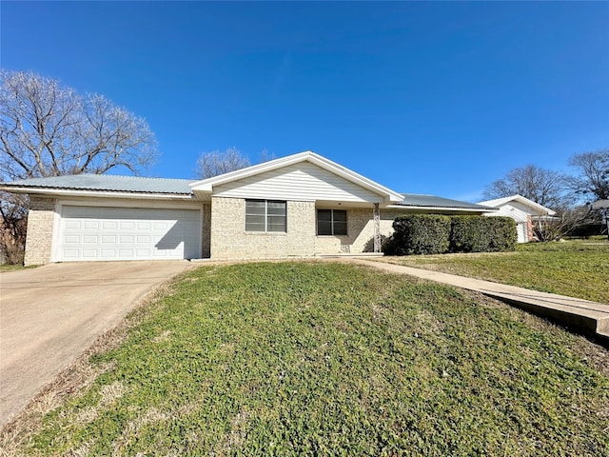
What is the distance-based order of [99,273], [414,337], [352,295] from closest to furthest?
[414,337] → [352,295] → [99,273]

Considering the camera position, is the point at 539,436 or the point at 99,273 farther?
the point at 99,273

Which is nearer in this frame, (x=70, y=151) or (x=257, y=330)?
(x=257, y=330)

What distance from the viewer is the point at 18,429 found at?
2.10 metres

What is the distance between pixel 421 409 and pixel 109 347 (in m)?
3.70

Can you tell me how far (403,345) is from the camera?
130 inches

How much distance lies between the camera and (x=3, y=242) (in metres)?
11.0

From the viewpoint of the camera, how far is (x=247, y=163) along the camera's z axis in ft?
97.1

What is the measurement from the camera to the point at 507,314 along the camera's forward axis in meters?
3.94

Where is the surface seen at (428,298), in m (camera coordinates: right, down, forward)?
(2.22, 1.25, 4.59)

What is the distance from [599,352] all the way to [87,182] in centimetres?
1604

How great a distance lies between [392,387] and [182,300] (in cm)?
389

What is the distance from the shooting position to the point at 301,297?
4797mm

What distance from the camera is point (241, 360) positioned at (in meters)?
3.01

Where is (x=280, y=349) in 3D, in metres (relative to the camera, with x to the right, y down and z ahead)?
(-0.30, 1.52, 3.22)

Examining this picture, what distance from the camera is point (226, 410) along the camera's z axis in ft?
7.58

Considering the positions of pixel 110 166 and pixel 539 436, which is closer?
pixel 539 436

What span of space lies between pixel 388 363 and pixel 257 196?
9255 mm

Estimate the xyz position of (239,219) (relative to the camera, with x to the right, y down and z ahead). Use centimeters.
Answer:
(-278, -39, 1098)

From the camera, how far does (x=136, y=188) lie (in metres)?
11.5

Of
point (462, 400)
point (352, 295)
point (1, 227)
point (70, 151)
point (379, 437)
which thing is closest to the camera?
point (379, 437)

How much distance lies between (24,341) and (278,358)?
11.8 feet

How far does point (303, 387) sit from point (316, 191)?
998cm
